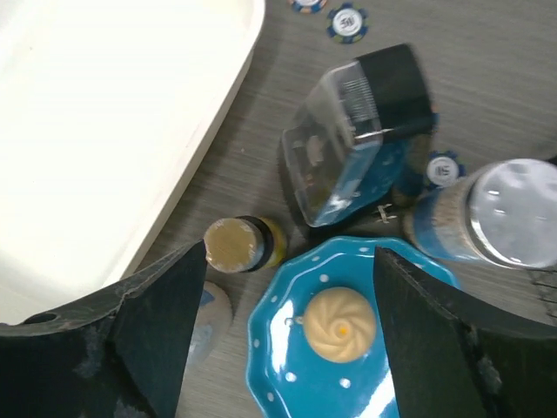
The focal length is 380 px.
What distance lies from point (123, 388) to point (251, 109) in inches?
12.00

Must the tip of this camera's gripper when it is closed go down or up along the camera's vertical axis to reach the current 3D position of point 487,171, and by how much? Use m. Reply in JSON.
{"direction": "up", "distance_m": 0.037}

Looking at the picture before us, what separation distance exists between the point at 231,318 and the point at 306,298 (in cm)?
7.0

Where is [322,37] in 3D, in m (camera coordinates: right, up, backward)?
(0.042, 0.164, -0.357)

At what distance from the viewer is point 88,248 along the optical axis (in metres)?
0.354

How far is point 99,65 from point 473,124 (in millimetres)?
357

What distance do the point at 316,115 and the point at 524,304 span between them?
0.894ft

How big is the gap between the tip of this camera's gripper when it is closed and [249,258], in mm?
47

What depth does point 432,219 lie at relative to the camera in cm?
24.7

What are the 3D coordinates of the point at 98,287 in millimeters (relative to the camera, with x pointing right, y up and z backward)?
(-164, -72, -350)

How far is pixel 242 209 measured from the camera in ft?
1.143

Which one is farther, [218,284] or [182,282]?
[218,284]

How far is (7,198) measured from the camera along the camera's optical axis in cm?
36.4

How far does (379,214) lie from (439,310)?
0.234 m

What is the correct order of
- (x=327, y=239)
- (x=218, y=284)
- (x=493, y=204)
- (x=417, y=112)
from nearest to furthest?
1. (x=417, y=112)
2. (x=493, y=204)
3. (x=327, y=239)
4. (x=218, y=284)

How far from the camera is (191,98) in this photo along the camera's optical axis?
358 mm

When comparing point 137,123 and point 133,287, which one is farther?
point 137,123

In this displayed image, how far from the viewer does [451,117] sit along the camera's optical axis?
13.40 inches

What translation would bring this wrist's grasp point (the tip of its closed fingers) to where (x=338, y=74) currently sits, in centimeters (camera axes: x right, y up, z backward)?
(2.0, 7.2, -0.2)

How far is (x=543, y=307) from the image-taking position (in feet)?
1.045

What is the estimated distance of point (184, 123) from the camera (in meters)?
0.357

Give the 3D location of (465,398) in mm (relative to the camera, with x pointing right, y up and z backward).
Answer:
(34, -34, -66)

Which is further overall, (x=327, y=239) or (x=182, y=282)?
(x=327, y=239)

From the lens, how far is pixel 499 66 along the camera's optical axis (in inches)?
13.44

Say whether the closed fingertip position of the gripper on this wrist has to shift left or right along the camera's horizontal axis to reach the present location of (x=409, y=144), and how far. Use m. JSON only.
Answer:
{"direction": "right", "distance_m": 0.054}

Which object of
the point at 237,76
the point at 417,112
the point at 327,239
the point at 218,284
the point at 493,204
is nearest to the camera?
the point at 417,112

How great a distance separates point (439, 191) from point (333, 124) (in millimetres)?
125
